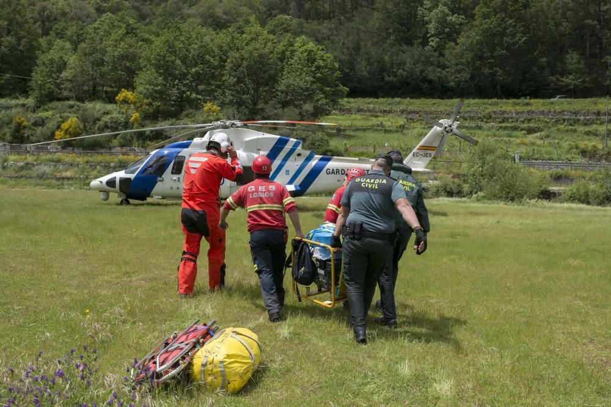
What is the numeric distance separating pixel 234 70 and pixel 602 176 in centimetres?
4200

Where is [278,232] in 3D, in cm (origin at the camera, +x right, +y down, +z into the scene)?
(-33, 36, 652)

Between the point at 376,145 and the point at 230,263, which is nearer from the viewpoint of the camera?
the point at 230,263

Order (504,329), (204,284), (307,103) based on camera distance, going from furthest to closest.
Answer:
(307,103), (204,284), (504,329)

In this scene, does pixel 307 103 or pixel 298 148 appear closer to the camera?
pixel 298 148

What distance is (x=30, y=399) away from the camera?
3.62 meters

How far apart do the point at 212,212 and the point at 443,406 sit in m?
4.34

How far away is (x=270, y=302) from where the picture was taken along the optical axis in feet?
20.7

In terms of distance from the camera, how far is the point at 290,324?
6082 mm

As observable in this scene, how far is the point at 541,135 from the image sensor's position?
5853 centimetres

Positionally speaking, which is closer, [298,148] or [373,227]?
[373,227]

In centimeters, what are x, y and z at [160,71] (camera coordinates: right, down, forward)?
(-1642, -1493, 5975)

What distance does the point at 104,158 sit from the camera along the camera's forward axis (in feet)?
121

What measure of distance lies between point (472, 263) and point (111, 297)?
6.87 meters

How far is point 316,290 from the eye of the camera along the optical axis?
25.9 ft

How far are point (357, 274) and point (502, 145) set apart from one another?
5002cm

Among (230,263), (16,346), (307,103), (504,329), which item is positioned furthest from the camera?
(307,103)

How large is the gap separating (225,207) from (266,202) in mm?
651

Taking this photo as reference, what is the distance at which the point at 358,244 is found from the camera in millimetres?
5641

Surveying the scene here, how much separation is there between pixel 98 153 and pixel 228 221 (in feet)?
89.5

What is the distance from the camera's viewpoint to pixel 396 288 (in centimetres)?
834

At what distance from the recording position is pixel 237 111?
58.6 m

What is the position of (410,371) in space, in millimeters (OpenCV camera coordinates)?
(939, 1512, 4734)
